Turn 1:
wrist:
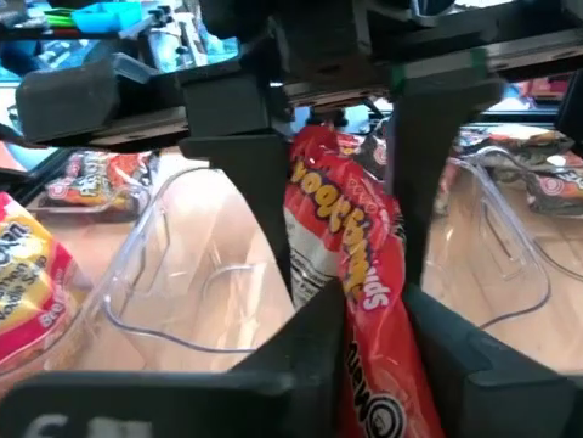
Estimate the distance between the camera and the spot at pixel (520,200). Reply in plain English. From where the picture was taken, the spot at pixel (520,200) is about 43 cm away.
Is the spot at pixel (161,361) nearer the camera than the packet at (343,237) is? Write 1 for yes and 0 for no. 0
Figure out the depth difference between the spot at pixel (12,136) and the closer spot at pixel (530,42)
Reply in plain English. The extra depth of the spot at pixel (12,136) over the spot at pixel (530,42) is 168 cm.
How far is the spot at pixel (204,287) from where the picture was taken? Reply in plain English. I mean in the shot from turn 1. The camera is separated from the spot at pixel (204,287) by 38 cm.
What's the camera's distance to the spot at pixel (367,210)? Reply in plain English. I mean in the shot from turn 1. The distance from the camera to the spot at pixel (367,210) is 10 cm.
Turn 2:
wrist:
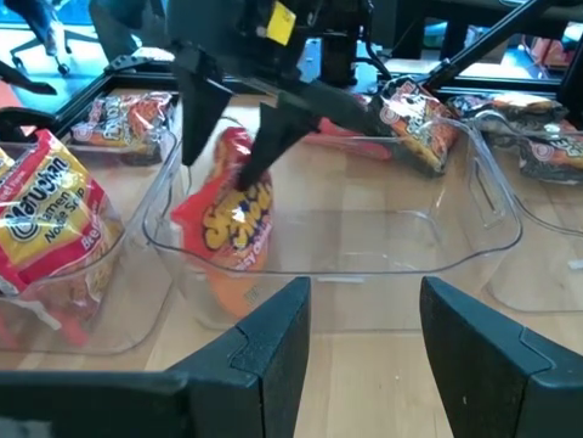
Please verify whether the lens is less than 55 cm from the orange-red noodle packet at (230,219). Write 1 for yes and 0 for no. 1
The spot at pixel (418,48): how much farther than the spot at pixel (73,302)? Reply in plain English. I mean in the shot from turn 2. The range offset of the spot at pixel (418,48) beyond the spot at pixel (73,302) is 67 cm.
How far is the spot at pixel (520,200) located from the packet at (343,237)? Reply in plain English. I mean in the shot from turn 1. The distance separating the spot at pixel (520,200) and the packet at (343,237) is roughly 40 cm.
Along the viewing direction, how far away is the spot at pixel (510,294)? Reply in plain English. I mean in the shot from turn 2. The camera is separated from the spot at pixel (510,294) by 34 cm.
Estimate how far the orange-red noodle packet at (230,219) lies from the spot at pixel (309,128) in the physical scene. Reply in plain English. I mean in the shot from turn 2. The straight-line distance between the spot at pixel (309,128) and the orange-red noodle packet at (230,219) is 9 cm.
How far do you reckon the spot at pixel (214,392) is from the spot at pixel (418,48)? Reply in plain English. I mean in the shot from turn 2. distance from the spot at pixel (214,392) to the spot at pixel (418,48) is roughly 110 cm
